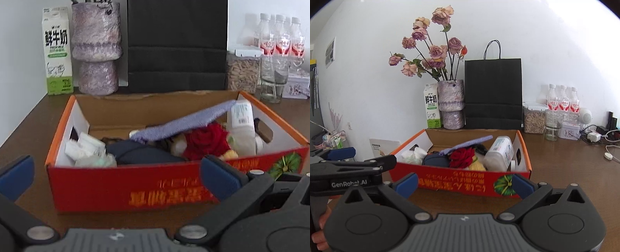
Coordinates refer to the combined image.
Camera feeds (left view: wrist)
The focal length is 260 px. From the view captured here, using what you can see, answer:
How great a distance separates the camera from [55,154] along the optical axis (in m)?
0.28

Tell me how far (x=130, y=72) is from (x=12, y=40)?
1.310ft

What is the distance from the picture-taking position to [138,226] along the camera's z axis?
11.12 inches

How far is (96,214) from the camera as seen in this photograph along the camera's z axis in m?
0.29

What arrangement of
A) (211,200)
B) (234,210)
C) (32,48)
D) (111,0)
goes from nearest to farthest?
(234,210) < (211,200) < (111,0) < (32,48)

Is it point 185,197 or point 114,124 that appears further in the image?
point 114,124

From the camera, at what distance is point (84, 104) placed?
0.47 meters

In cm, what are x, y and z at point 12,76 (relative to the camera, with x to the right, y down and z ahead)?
(-45.6, -15.2, 73.9)

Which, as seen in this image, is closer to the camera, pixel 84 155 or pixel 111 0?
pixel 84 155

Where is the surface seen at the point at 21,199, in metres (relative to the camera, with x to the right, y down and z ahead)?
(-0.171, 0.102, 0.304)

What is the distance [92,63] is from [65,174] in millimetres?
435

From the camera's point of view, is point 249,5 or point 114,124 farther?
point 249,5

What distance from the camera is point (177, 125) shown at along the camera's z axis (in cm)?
35.0

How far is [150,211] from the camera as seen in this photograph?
30.5 cm

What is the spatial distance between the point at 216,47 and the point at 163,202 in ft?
1.52

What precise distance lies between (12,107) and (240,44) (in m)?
0.77

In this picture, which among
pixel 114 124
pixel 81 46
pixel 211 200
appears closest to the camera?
pixel 211 200

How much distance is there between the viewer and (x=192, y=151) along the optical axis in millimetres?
320

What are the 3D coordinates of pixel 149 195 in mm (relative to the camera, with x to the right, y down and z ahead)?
(-4, 79, 290)

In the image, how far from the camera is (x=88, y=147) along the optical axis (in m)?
0.35

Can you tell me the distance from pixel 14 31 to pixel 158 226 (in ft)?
2.33

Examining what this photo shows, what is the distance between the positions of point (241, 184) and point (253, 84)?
2.145 feet

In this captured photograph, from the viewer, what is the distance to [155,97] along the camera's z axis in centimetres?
48.2
